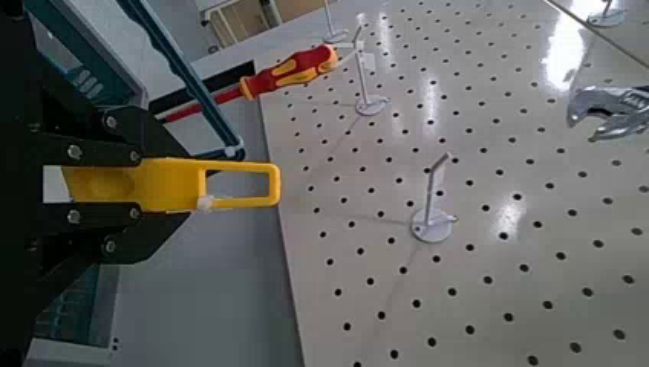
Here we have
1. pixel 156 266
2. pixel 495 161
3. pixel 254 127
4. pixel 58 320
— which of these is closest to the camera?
pixel 58 320

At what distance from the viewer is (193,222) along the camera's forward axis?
41.6 centimetres

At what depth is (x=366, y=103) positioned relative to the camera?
0.39 m

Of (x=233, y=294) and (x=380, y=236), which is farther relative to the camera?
(x=233, y=294)

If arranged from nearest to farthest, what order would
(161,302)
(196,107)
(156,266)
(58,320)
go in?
1. (58,320)
2. (196,107)
3. (161,302)
4. (156,266)

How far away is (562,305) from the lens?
23.1cm

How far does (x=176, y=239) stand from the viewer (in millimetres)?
407

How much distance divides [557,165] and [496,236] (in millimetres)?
90

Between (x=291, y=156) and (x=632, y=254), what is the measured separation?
12.27 inches

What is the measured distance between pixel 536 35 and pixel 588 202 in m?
0.23

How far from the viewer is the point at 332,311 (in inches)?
10.70

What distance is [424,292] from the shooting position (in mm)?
260

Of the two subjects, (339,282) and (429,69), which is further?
(429,69)

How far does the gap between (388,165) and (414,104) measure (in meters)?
0.09

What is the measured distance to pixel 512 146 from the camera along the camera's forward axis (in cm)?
31.4

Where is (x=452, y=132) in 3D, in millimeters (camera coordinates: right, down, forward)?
(131, -56, 342)

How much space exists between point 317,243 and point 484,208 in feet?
0.50

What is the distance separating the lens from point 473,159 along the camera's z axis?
1.039 feet

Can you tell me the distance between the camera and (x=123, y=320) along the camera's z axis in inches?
14.24

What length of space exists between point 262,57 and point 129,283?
37.6cm

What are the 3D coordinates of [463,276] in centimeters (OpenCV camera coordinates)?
(10.8, 7.1, 26.0)

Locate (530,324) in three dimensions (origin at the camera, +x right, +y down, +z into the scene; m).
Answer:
(0.143, 0.098, 0.230)

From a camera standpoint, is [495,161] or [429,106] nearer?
[495,161]
